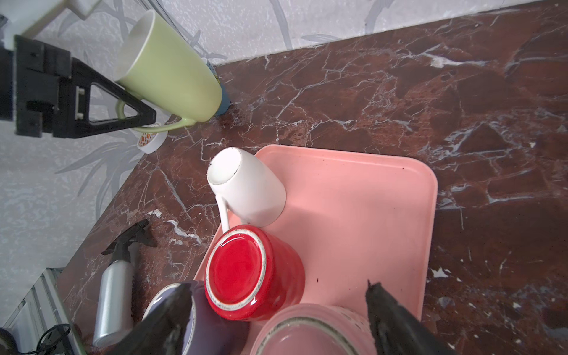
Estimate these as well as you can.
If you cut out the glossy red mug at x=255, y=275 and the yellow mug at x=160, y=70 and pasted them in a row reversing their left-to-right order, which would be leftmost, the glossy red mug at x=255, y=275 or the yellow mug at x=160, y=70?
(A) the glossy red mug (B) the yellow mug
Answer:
A
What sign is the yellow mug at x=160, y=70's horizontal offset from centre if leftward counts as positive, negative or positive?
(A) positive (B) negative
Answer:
A
